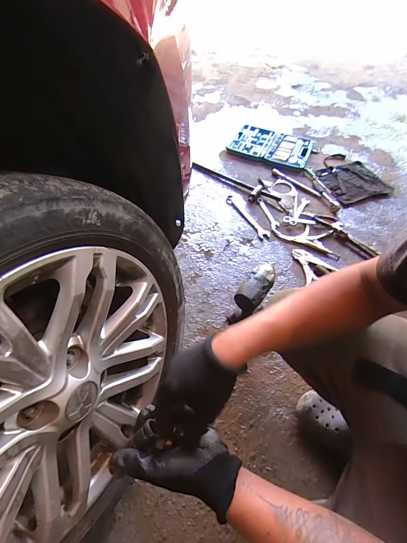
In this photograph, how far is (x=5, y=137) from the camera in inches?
15.64

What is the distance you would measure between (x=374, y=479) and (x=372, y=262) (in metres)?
0.281

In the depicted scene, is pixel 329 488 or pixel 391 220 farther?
pixel 391 220

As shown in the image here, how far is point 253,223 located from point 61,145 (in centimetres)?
80.7

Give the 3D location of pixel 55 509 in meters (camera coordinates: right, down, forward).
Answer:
(-0.191, 0.307, 0.365)

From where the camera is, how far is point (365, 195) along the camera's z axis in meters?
1.181

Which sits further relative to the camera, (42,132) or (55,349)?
(42,132)

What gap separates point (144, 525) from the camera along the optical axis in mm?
582

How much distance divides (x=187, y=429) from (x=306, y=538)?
162mm

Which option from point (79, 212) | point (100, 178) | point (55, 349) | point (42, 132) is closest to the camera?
point (79, 212)

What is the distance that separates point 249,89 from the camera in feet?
5.784

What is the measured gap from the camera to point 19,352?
28.6 cm

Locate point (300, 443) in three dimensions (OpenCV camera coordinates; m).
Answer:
(0.231, 0.409, 0.672)

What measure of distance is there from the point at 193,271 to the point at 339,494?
70.2 centimetres

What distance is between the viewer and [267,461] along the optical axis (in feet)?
2.128

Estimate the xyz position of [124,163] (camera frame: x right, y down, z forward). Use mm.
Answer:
(-122, -167, 435)

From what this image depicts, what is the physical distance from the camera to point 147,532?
0.576 meters

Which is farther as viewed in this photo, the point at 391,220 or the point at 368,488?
the point at 391,220

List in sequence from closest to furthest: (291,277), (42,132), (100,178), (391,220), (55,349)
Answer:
(55,349) < (42,132) < (100,178) < (291,277) < (391,220)

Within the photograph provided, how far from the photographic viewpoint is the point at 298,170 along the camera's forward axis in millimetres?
1277

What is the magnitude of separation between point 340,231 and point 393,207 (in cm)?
31.0

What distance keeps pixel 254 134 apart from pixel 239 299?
1.078 metres

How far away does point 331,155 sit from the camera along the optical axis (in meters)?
1.355
